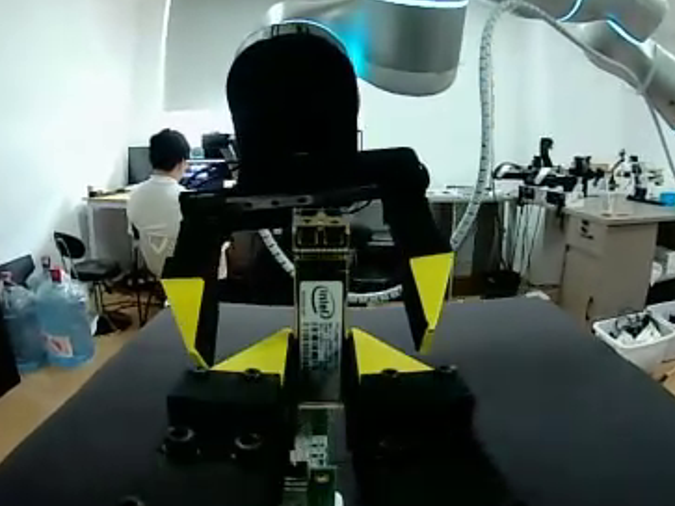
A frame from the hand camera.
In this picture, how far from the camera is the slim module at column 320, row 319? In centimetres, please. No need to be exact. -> Along the camera's viewing axis, the slim module at column 320, row 319 is 11 cm out.
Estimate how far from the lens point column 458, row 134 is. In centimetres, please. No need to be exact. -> In camera coordinates, point column 458, row 134 has a depth of 287 cm.
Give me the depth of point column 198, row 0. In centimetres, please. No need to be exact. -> The estimated depth of point column 198, row 0 from the camera is 265 cm.
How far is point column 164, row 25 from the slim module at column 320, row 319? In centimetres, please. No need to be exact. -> Measured in 3D, the distance from point column 164, row 25 to the slim module at column 320, row 319 is 357 cm.
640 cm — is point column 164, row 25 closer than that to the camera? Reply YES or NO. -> YES.
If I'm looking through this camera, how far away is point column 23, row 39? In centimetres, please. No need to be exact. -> The camera is separated from point column 23, row 39 by 151 cm.
